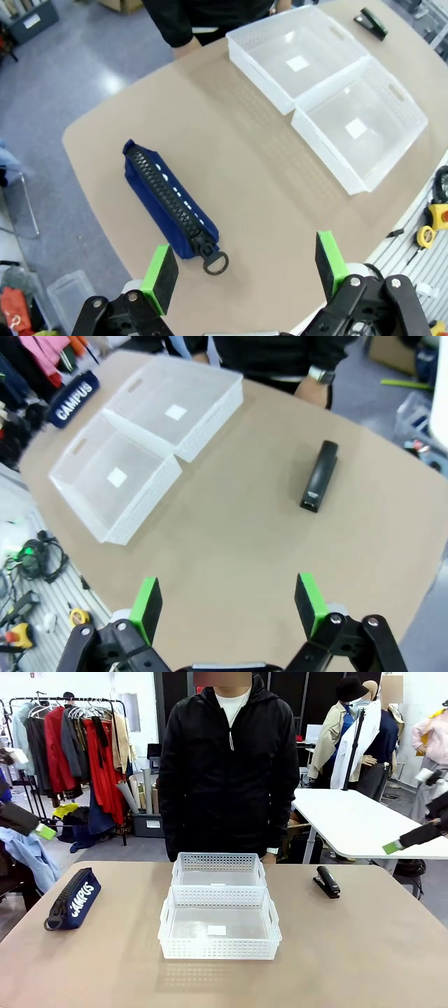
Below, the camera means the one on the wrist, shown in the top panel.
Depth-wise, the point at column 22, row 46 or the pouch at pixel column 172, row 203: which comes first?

the pouch at pixel column 172, row 203

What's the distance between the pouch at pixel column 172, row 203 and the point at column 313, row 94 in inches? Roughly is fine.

13 inches

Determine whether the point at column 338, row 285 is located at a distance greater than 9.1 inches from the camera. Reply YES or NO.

NO

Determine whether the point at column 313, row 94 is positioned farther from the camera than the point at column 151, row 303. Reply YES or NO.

YES

